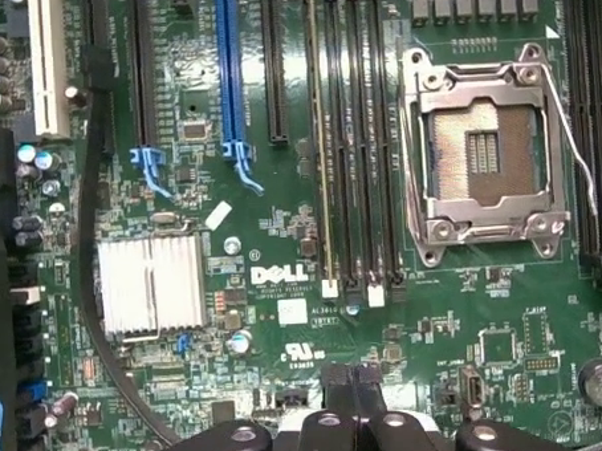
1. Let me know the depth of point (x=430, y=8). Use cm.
24.3 cm
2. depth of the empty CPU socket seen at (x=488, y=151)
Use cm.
24.3 cm
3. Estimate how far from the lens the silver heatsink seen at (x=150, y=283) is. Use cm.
24.0 cm
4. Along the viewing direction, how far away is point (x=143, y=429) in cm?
24.8 cm
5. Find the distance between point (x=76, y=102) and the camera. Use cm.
24.2 cm
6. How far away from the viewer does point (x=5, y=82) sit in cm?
24.6 cm
